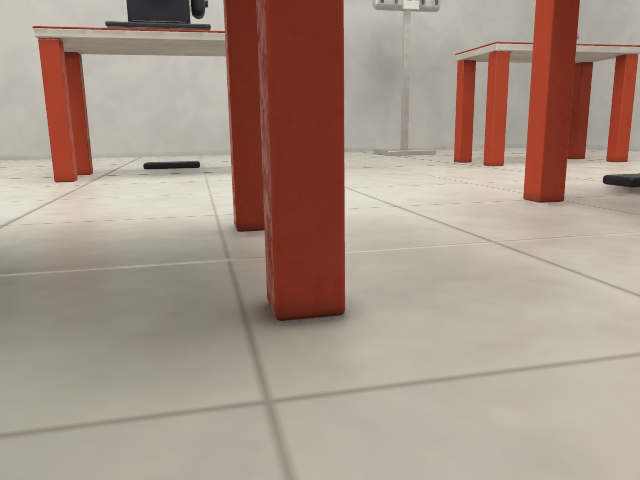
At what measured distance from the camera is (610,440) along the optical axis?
0.44m

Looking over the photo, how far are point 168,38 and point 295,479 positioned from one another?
9.268 ft

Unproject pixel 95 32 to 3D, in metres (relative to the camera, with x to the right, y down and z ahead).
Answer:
(-1.152, -1.065, 2.728)

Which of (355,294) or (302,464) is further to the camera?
(355,294)

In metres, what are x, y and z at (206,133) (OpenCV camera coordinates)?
(-1.225, -1.149, 5.734)

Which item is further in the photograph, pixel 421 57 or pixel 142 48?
pixel 421 57

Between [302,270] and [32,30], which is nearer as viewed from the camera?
[302,270]

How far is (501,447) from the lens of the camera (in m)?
0.44

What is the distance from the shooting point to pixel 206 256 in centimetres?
111.7

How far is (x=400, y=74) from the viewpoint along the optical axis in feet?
20.00

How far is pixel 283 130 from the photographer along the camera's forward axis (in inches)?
26.62

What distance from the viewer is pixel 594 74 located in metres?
5.80

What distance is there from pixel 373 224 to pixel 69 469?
1.12 meters

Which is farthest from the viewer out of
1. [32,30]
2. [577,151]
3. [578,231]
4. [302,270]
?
[32,30]

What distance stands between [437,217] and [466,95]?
2596mm

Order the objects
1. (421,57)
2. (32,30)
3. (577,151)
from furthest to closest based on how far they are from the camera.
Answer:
(421,57) > (32,30) > (577,151)

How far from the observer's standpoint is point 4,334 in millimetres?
699

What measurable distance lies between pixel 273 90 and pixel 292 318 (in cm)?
30.2

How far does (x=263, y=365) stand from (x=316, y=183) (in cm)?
24.6

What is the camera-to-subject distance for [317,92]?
0.68m

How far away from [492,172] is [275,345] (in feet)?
8.84

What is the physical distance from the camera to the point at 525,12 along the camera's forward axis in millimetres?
6293

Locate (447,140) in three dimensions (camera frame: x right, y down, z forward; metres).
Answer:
(1.532, -1.195, 6.384)
